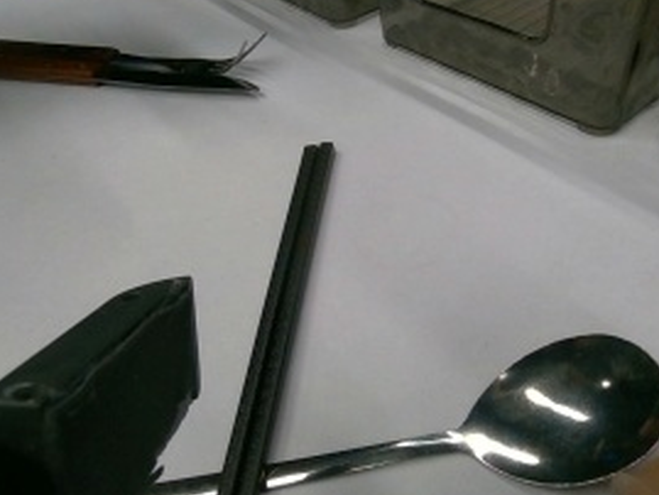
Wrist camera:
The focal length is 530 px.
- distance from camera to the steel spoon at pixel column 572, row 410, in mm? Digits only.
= 121
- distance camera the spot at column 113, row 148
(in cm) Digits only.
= 27.7
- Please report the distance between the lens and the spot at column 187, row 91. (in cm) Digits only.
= 30.3
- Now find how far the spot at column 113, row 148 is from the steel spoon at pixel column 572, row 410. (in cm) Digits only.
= 24.3
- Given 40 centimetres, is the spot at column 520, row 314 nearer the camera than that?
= yes
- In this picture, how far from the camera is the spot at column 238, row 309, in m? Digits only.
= 0.187
